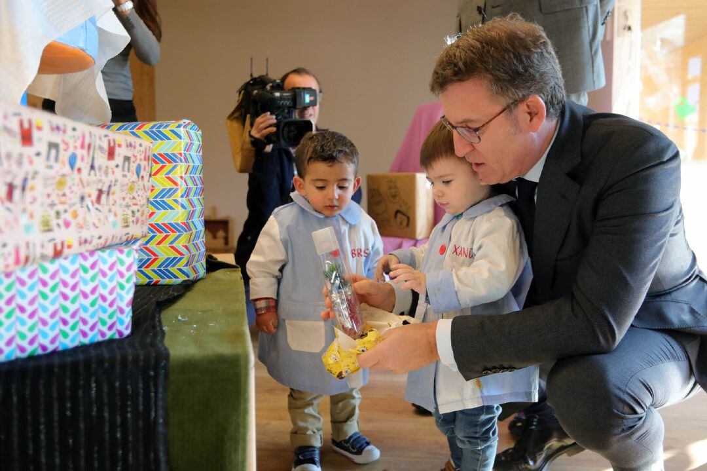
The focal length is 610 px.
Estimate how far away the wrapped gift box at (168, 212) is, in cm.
112.4
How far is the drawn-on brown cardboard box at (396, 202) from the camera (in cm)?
233.4
